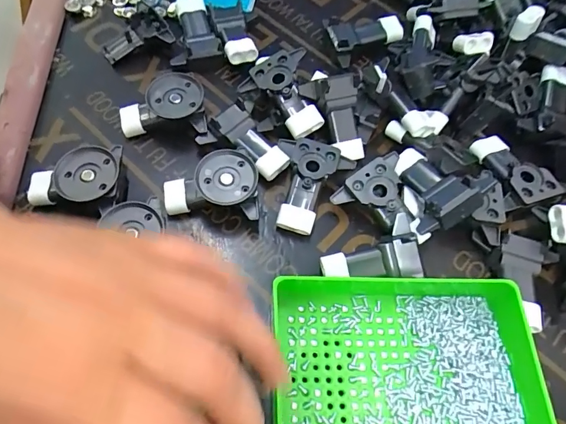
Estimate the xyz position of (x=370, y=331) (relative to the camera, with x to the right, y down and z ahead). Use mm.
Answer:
(54, 74, 258)

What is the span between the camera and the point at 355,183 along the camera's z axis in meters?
0.289

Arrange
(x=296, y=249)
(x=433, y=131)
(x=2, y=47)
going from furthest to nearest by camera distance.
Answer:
(x=2, y=47) > (x=433, y=131) > (x=296, y=249)

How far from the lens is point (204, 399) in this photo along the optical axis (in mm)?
132

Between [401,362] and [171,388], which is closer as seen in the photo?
[171,388]

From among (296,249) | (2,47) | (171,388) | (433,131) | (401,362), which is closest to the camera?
(171,388)

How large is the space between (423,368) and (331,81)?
0.199 metres

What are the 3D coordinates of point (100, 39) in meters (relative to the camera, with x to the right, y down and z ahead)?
(-0.166, -0.157, 0.360)

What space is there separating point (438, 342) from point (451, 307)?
0.025 meters

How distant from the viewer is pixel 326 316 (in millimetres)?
259

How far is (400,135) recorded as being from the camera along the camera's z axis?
32.4 centimetres

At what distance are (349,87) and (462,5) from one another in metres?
0.141

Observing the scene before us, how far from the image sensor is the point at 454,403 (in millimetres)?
242

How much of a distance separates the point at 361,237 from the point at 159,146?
0.168 m

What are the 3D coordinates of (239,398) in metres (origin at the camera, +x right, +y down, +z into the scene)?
(-0.015, 0.064, 0.138)

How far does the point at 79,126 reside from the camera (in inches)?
12.32

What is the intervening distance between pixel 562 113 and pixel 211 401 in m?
0.349

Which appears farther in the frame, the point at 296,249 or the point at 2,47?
the point at 2,47

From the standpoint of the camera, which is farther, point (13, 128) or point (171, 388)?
point (13, 128)

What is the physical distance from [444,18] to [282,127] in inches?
7.13

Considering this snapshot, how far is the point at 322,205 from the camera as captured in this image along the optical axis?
12.03 inches

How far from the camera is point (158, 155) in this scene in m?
0.307

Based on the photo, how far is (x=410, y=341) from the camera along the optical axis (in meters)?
0.257
